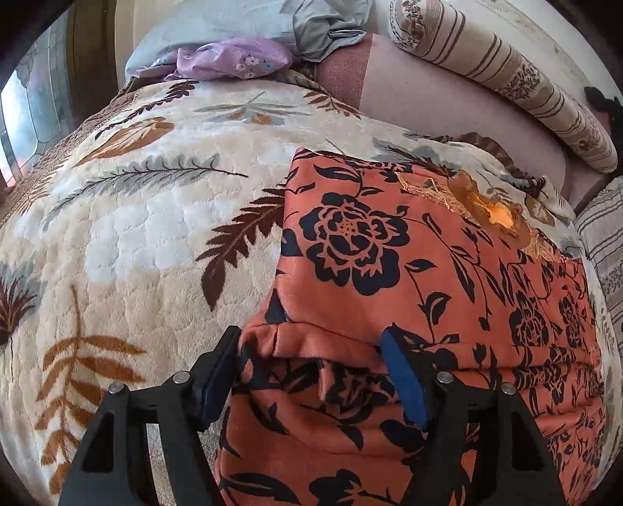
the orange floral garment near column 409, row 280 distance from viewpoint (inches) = 5
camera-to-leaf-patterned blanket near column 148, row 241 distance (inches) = 6
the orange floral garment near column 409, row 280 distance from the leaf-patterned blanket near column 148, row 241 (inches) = 7
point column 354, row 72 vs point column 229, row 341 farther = point column 354, row 72
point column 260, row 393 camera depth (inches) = 4
